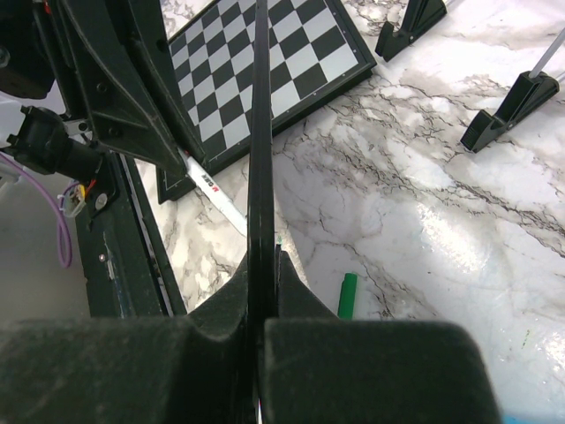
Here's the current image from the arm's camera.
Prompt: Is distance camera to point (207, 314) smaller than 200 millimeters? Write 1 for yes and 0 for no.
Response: 1

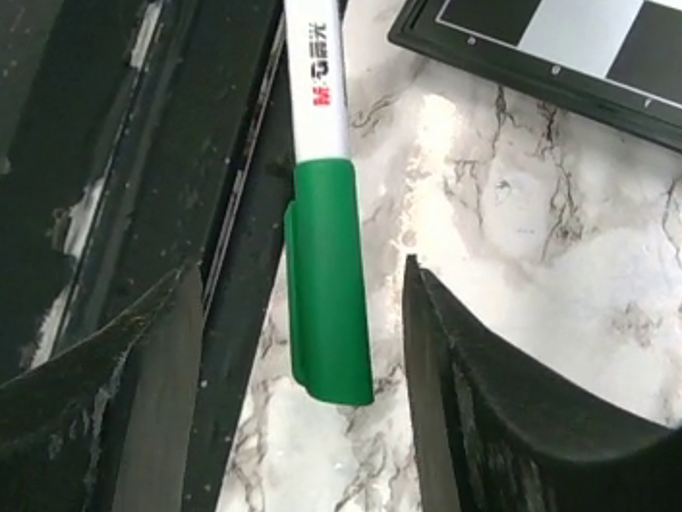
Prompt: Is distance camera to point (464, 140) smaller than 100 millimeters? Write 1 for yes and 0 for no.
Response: 0

